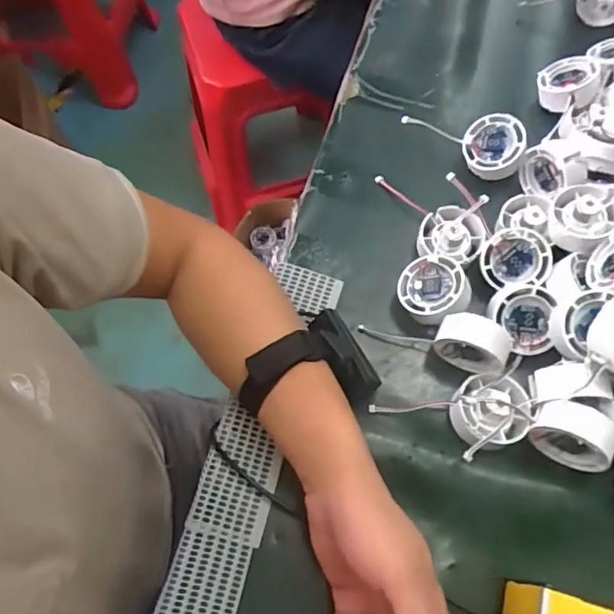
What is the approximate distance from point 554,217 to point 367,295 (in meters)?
0.168

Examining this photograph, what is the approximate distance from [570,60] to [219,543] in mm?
542

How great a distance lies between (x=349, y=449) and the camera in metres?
0.323

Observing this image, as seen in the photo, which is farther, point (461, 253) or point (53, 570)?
point (461, 253)

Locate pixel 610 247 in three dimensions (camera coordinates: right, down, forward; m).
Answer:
(0.237, -0.047, 0.411)

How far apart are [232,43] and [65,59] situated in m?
0.836

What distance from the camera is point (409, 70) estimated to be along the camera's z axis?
1.858ft

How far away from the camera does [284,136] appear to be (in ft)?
4.891

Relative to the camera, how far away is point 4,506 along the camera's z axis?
0.247m

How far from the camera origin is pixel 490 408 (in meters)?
0.375

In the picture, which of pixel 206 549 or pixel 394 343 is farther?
pixel 394 343

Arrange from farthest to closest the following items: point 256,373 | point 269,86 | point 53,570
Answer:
point 269,86 > point 256,373 > point 53,570

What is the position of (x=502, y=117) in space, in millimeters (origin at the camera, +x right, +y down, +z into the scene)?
(178, -173, 480)

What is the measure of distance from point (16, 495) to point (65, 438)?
0.119 feet

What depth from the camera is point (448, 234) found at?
44.5 cm

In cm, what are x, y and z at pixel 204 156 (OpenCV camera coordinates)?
(-24.0, -35.3, 122.9)

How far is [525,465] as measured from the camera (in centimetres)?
40.0

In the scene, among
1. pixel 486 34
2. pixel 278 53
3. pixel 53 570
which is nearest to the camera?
pixel 53 570

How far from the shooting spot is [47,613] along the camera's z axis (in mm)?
273

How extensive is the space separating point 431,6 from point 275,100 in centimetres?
49.3

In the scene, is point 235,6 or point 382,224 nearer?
point 382,224

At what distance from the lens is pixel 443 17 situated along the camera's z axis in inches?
23.40

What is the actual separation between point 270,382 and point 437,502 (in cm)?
15.1
